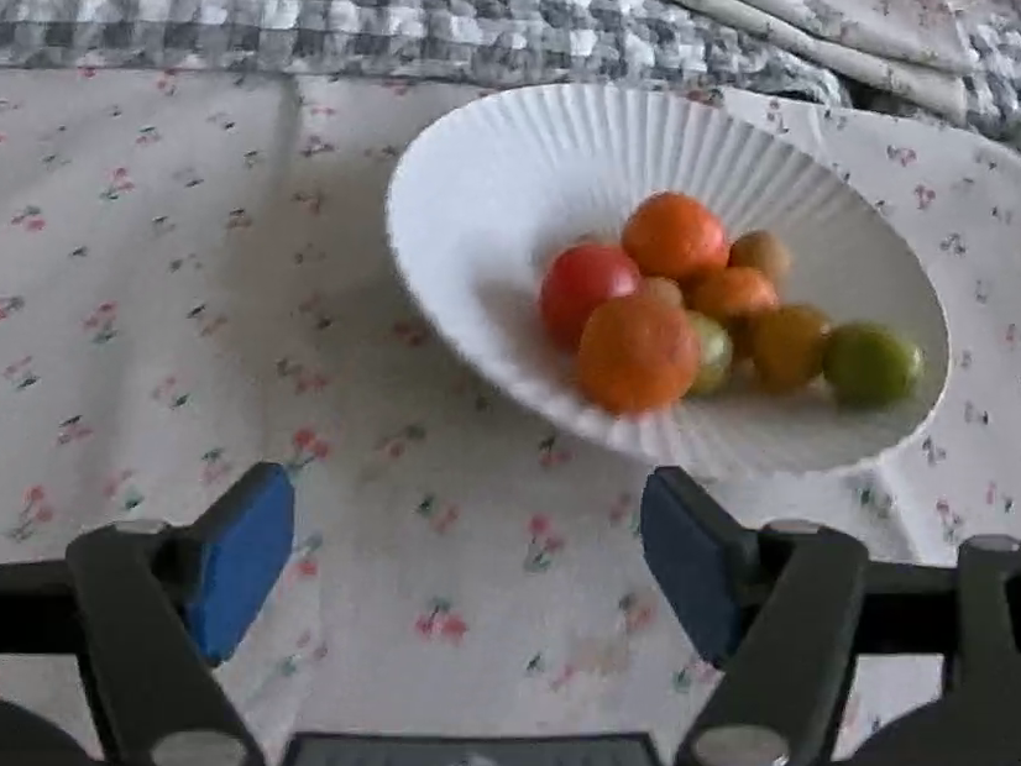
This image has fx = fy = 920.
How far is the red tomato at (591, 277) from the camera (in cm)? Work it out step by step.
Real size ≈ 3.6 cm
Edges: (544, 324), (621, 249)
Size in the image = √((621 − 544)² + (324 − 249)²) = 107 px
Depth = focal length × real size ÷ size in the image = 920 × 3.6 ÷ 107 = 31.0 cm
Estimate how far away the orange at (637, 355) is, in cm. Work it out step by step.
Real size ≈ 3.6 cm
Edges: (584, 332), (692, 380)
Size in the image = √((692 − 584)² + (380 − 332)²) = 118 px
Depth = focal length × real size ÷ size in the image = 920 × 3.6 ÷ 118 = 28.1 cm
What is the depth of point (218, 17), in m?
0.426
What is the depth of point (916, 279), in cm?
34.0
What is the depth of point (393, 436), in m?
0.290
